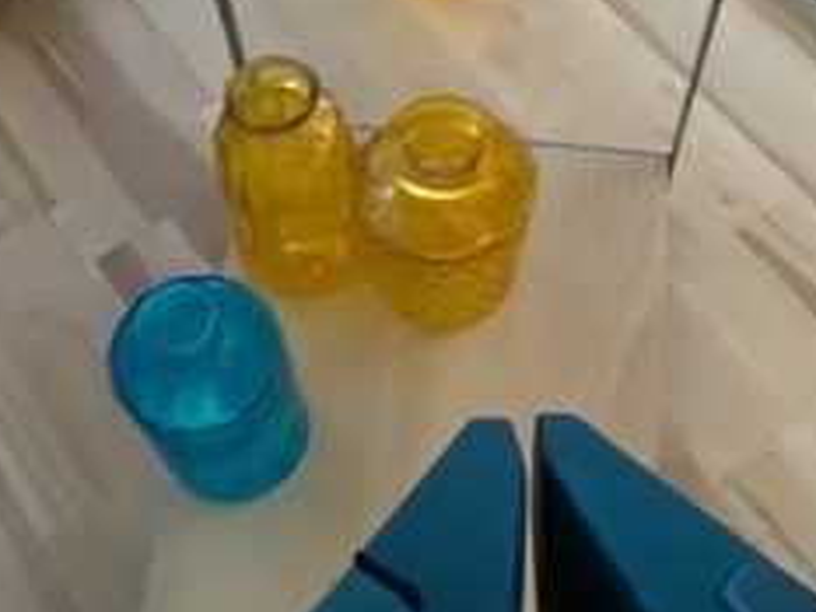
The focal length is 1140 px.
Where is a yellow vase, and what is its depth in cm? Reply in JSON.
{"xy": [450, 180], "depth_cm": 42.1}
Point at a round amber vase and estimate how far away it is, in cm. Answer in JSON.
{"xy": [288, 152], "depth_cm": 43.1}
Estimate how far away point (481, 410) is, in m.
0.481
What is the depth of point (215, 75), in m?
0.627
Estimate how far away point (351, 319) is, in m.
0.503
